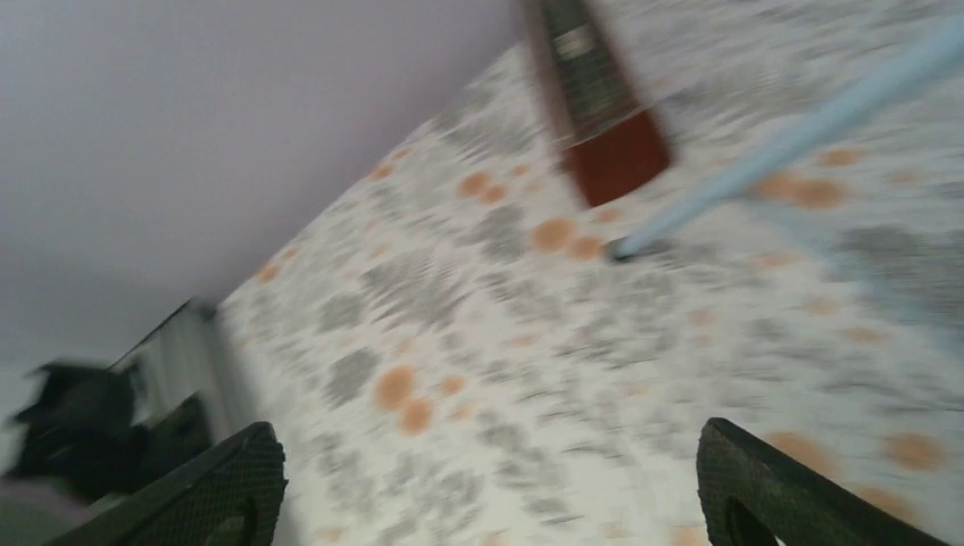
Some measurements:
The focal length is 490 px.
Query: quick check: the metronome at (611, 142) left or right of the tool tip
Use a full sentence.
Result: The metronome at (611, 142) lies to the gripper's right.
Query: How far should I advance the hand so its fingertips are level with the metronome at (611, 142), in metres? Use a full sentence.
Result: Ignoring sideways offset, the metronome at (611, 142) is ahead of the fingertips along the gripper's axis by 0.346 metres.
